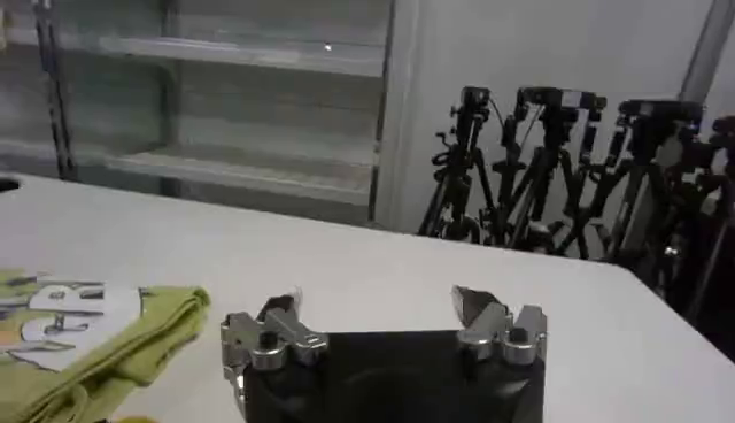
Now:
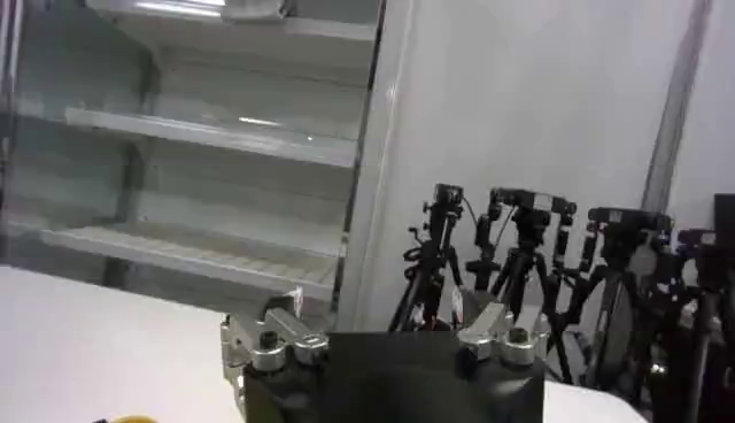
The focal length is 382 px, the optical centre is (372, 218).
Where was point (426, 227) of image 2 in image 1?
[453, 131]
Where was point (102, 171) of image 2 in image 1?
[141, 98]
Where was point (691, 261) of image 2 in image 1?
[722, 150]
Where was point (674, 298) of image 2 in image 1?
[699, 188]
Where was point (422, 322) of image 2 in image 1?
[450, 220]
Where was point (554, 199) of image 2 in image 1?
[583, 95]
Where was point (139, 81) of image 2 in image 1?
[158, 1]
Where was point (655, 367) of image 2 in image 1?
[668, 250]
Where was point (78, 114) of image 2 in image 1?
[112, 42]
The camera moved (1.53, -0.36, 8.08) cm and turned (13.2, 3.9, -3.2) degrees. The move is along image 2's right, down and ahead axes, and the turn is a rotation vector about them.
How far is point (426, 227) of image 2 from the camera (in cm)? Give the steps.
Match in image 1: (453, 131)
Lens distortion: small
Corrected for the turn = (453, 131) rotated by (-13.2, -3.9, 3.2) degrees = (427, 225)
Parallax in y = 225 - 227 = -2 px, too small to triangulate
Depth: about 115.5 cm
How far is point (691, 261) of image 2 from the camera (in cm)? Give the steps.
Match in image 1: (722, 150)
Lens distortion: small
Corrected for the turn = (722, 150) rotated by (-13.2, -3.9, 3.2) degrees = (675, 258)
Parallax in x = 675 - 691 = -16 px
Pixels from centre = 675 - 372 = 303 px
Depth = (focal length * move right - pixels from centre * move ahead) / parallax = (382 * 1.53 - 303 * 8.08) / (-16) = (584.46 - 2448.24) / (-16) = -1863.78 / (-16) = 116.5 cm
